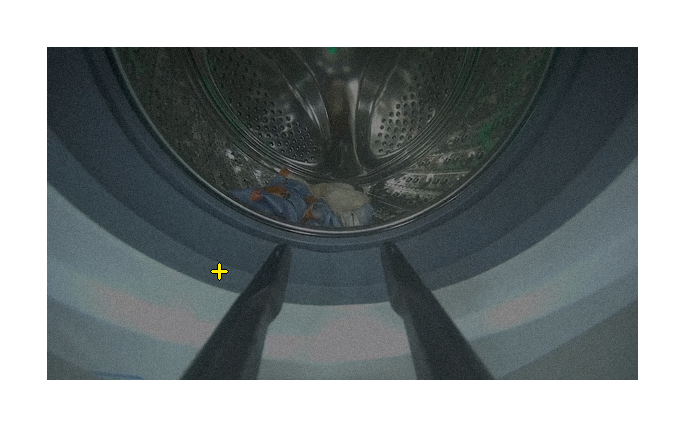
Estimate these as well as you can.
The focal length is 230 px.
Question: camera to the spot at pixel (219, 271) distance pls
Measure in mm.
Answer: 172

